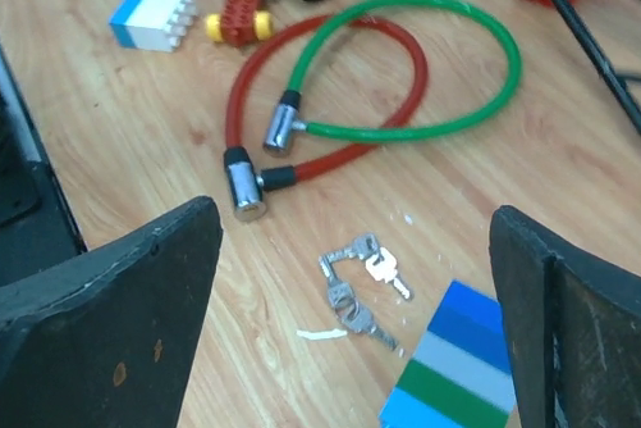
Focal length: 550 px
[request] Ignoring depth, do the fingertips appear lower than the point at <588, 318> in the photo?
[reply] no
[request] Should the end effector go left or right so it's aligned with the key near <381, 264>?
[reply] right
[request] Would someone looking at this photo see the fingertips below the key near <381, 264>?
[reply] no
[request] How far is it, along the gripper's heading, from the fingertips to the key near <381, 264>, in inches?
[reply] 4.2
